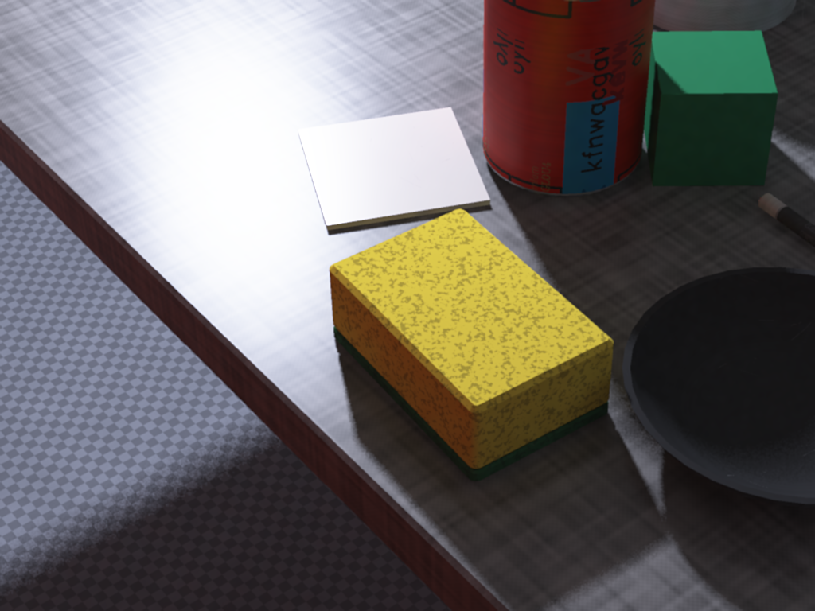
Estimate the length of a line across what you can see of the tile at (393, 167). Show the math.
Real size ~ 7.5 cm
Edges: (312, 180), (470, 155)
Apparent size = sqrt((470 - 312)**2 + (180 - 155)**2) = 160 px
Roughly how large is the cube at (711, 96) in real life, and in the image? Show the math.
Real size ~ 7.1 cm
Edges: (711, 31), (711, 185)
Apparent size = 185 - 31 = 154 px
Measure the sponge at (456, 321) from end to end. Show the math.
Real size ~ 10.8 cm
Edges: (381, 242), (565, 435)
Apparent size = sqrt((565 - 381)**2 + (435 - 242)**2) = 267 px
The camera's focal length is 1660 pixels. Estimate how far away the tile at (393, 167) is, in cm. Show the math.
Distance from the camera = focal length * real size / apparent size = 1660 * 7.5 / 160 = 77.8 cm
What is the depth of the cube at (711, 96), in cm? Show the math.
Distance from the camera = focal length * real size / apparent size = 1660 * 7.1 / 154 = 76.5 cm
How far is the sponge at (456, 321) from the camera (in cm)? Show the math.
Distance from the camera = focal length * real size / apparent size = 1660 * 10.8 / 267 = 67.1 cm
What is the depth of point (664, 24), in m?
0.854
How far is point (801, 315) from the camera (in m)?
0.671
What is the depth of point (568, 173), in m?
0.738
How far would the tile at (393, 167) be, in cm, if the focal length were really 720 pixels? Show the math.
Distance from the camera = focal length * real size / apparent size = 720 * 7.5 / 160 = 33.8 cm
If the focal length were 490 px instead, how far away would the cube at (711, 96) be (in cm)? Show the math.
Distance from the camera = focal length * real size / apparent size = 490 * 7.1 / 154 = 22.6 cm
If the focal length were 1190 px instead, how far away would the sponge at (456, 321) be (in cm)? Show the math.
Distance from the camera = focal length * real size / apparent size = 1190 * 10.8 / 267 = 48.1 cm
